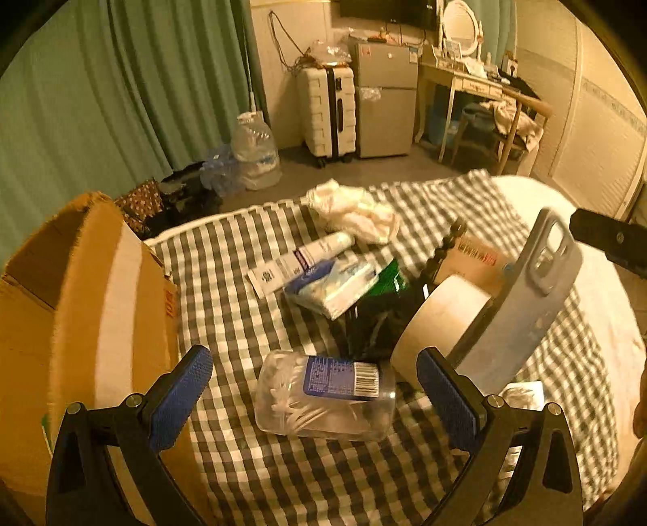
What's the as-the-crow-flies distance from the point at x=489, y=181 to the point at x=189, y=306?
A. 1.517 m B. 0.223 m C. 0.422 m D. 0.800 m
C. 0.422 m
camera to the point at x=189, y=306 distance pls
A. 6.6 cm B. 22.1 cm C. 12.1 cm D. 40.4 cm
B. 22.1 cm
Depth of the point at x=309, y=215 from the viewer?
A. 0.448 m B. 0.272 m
B. 0.272 m
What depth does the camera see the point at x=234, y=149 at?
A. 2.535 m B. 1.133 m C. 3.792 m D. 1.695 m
B. 1.133 m
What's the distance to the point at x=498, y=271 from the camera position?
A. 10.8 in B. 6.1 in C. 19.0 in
B. 6.1 in
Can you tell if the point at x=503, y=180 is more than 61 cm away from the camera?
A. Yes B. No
B. No
